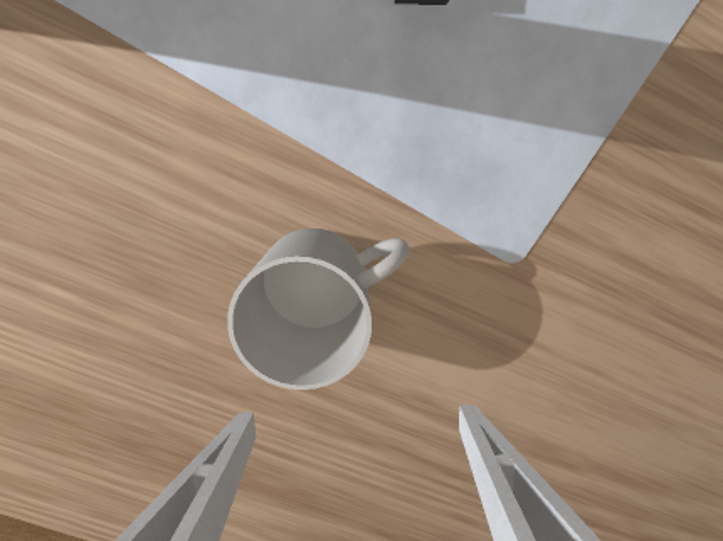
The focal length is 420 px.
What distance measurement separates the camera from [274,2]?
27.7 centimetres

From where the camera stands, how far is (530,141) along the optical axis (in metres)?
0.304

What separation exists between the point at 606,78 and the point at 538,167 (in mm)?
76

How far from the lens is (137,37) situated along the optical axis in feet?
0.925

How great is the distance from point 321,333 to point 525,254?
6.83 inches

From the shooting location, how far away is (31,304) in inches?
13.21

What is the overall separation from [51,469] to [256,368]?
0.272m

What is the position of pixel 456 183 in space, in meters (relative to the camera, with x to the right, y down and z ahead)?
(0.073, -0.066, 0.312)

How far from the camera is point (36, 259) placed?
325 mm

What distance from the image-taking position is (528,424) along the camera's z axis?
1.228 feet

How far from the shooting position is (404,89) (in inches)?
11.54

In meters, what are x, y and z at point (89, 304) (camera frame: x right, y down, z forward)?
(-0.216, 0.027, 0.336)

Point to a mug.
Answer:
(308, 308)

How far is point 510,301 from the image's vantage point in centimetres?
34.1
